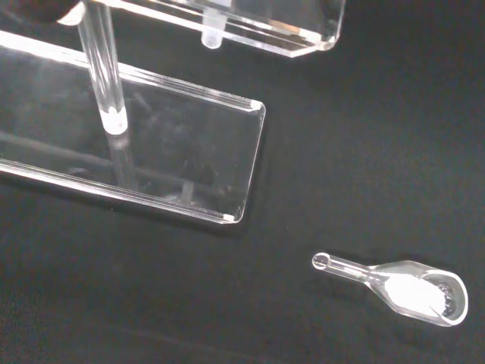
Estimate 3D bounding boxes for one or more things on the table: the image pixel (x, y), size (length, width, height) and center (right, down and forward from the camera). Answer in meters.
- clear glass weighing funnel: [411, 289]; [0.104, 0.032, 0.022]; [0.100, 0.068, 0.309] m

